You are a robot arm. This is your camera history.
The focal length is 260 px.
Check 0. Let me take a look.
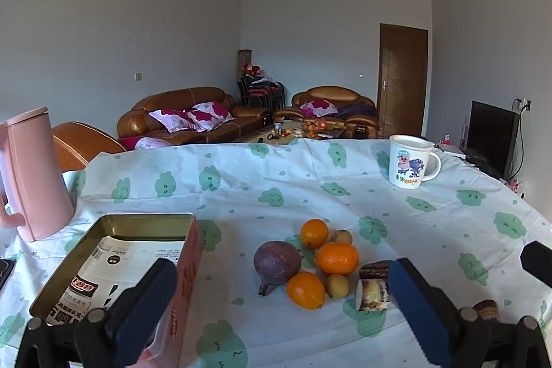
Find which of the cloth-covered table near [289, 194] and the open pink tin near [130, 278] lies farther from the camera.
The cloth-covered table.
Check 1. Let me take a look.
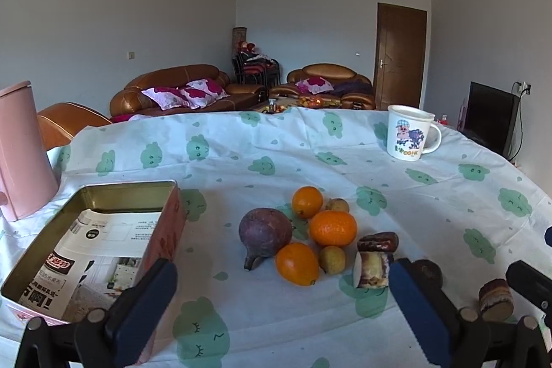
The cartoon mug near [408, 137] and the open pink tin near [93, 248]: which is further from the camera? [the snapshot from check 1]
The cartoon mug.
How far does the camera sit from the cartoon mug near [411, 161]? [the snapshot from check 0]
47.1 centimeters.
